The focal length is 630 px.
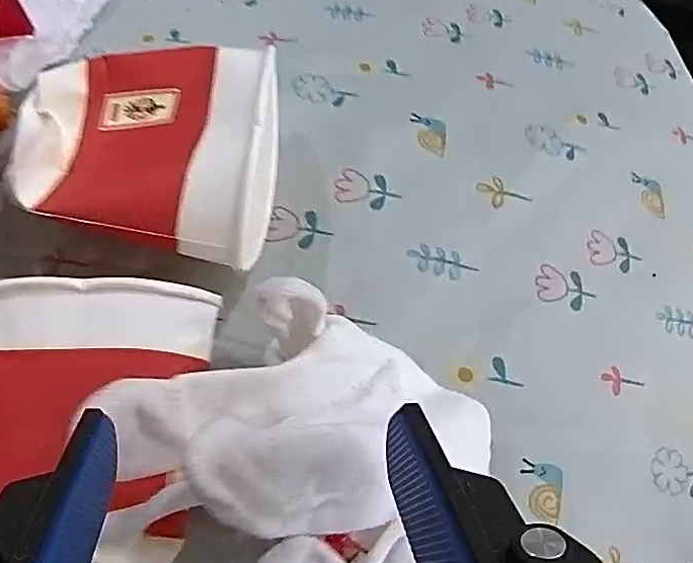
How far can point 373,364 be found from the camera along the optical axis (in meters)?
0.162

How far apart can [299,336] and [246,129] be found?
0.065 meters

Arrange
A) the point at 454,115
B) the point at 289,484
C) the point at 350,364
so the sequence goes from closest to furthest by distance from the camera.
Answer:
the point at 289,484 < the point at 350,364 < the point at 454,115

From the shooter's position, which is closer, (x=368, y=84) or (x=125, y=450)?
(x=125, y=450)

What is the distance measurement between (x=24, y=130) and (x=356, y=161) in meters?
0.119

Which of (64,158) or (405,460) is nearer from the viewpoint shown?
(405,460)

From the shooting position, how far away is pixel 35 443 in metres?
0.135

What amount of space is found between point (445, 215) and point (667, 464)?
118 mm

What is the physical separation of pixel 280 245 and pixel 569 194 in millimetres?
116

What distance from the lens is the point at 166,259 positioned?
0.668 feet

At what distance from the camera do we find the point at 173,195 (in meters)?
0.176

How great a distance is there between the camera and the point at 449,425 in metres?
0.165

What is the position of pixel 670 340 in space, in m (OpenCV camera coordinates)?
(0.120, 0.022, 0.209)

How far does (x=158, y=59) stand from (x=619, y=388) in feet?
0.638

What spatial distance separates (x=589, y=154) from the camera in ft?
0.814

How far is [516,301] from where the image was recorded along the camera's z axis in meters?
0.210

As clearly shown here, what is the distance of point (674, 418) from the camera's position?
19.4 cm

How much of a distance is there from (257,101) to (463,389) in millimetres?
110

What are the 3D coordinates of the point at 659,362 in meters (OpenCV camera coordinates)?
(0.113, 0.029, 0.204)

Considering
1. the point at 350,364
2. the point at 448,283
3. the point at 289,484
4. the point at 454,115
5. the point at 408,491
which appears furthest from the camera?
the point at 454,115

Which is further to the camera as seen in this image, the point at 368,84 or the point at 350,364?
the point at 368,84

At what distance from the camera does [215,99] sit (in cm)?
19.2

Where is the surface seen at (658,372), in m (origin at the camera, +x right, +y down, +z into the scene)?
(0.111, 0.032, 0.202)
